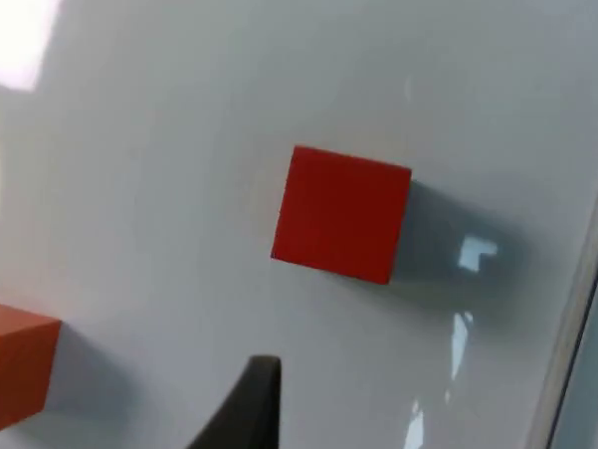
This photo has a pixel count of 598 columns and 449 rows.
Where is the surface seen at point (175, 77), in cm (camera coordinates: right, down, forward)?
(-6.3, -7.5, 31.2)

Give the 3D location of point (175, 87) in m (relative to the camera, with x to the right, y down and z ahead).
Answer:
(-0.063, -0.070, 0.311)

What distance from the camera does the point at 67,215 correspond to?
318mm

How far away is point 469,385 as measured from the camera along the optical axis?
279 mm

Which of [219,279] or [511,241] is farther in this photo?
[219,279]

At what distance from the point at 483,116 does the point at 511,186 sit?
0.115 ft

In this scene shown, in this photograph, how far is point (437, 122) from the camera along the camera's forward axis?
11.30 inches

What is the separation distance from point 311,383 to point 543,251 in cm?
12.4

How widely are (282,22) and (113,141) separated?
10.5 cm

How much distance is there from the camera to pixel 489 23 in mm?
286

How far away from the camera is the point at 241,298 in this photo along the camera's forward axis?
0.299 m

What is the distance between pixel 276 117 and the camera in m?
0.301

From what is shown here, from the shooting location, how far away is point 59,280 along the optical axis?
0.317 metres

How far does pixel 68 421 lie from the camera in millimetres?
312

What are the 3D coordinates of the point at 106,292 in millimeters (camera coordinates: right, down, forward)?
(-98, 35, 312)

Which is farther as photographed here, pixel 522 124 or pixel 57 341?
pixel 57 341

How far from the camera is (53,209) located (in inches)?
12.59

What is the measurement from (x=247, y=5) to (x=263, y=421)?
0.849 feet

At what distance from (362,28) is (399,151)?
63 mm

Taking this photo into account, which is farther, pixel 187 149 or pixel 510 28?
pixel 187 149

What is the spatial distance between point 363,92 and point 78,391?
208 millimetres
